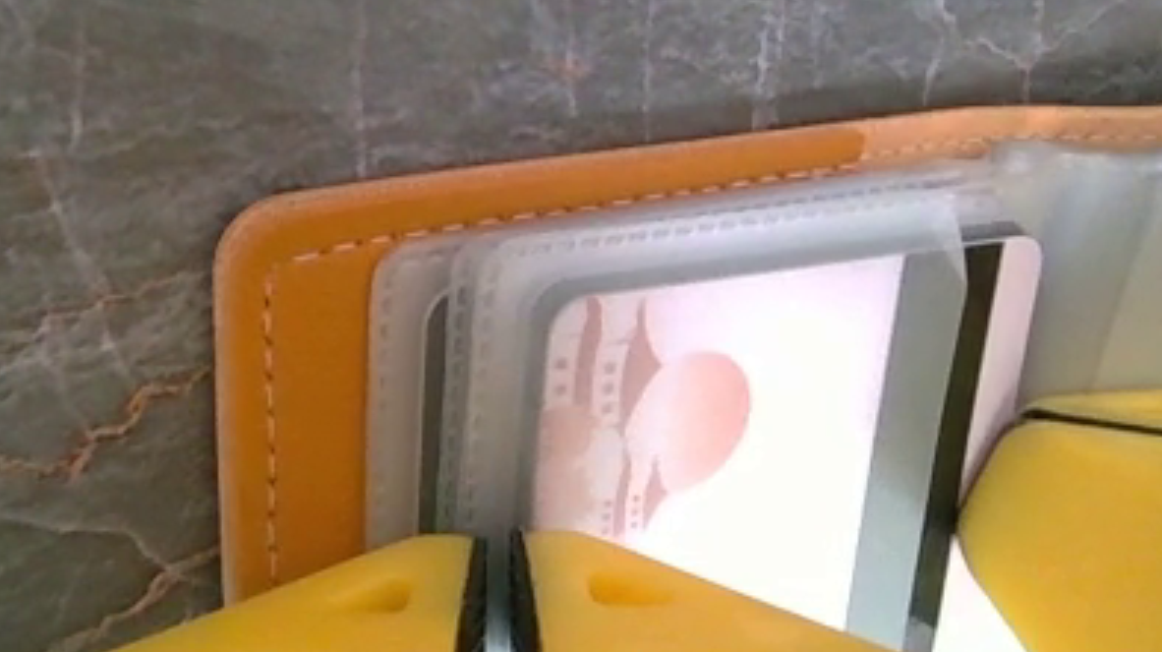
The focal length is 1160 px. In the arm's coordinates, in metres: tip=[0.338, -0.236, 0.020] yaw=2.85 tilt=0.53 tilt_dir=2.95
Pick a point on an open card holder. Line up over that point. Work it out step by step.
Open card holder: pixel (305, 390)
Going straight down, the gripper lands at: (494, 583)
Error right in the image ≈ -0.012 m
Error up in the image ≈ 0.019 m
Image right, in the arm's axes = (cos(yaw), sin(yaw)) = (cos(2.85), sin(2.85)) = (-0.958, 0.287)
Image up, in the arm's axes = (-sin(yaw), cos(yaw)) = (-0.287, -0.958)
Move = error right × image right + error up × image up = -0.012 × (-0.958, 0.287) + 0.019 × (-0.287, -0.958) = (0.006, -0.022) m
New position = tip + move = (0.338, -0.236) + (0.006, -0.022) = (0.344, -0.258) m
Length of the move = √(0.006² + (-0.022)²) = 0.023 m
Lined up already (within 0.02 m)? 0.023 ≥ 0.02, so no
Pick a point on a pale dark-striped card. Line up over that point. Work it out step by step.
Pale dark-striped card: pixel (732, 420)
Going straight down, the gripper lands at: (494, 583)
Error right in the image ≈ 0.023 m
Error up in the image ≈ 0.008 m
Image right, in the arm's axes = (cos(yaw), sin(yaw)) = (cos(2.85), sin(2.85)) = (-0.958, 0.287)
Image up, in the arm's axes = (-sin(yaw), cos(yaw)) = (-0.287, -0.958)
Move = error right × image right + error up × image up = 0.023 × (-0.958, 0.287) + 0.008 × (-0.287, -0.958) = (-0.024, -0.001) m
New position = tip + move = (0.338, -0.236) + (-0.024, -0.001) = (0.314, -0.237) m
Length of the move = √((-0.024)² + (-0.001)²) = 0.024 m
Lined up already (within 0.02 m)? 0.024 ≥ 0.02, so no
